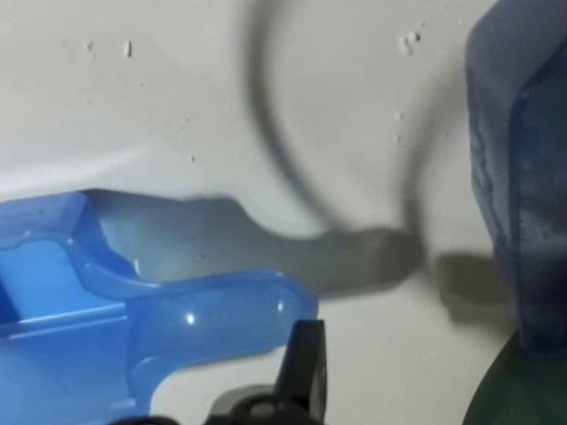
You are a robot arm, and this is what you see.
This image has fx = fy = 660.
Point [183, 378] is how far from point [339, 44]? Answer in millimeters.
131 millimetres
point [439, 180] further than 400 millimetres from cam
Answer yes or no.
No
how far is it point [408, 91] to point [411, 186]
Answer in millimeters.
30 millimetres
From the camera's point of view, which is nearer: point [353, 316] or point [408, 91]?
Point [408, 91]
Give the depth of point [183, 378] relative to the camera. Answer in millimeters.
243 millimetres
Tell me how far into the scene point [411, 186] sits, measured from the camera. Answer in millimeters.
206 millimetres
